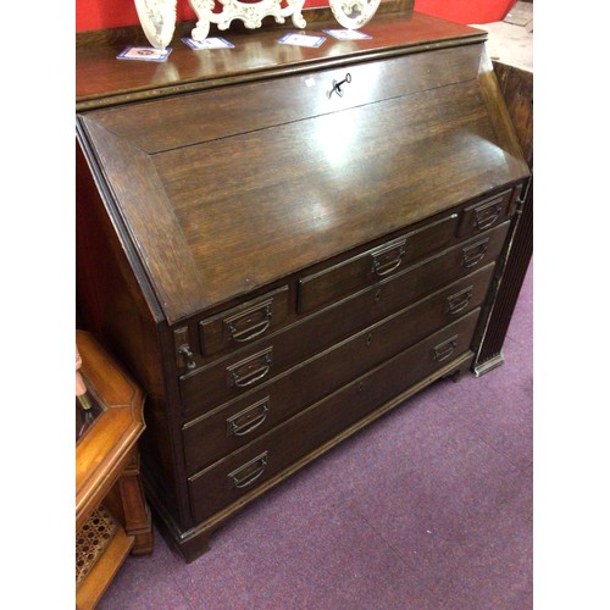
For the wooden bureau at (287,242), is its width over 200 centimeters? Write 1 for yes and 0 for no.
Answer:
0
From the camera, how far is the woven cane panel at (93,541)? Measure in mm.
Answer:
It's roughly 2033 millimeters from the lens.
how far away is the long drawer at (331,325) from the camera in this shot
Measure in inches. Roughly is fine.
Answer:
It's roughly 77 inches from the lens.
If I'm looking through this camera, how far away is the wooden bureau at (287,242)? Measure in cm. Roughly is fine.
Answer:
That's 177 centimeters.
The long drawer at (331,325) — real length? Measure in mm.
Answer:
Around 855 millimeters, longest side.
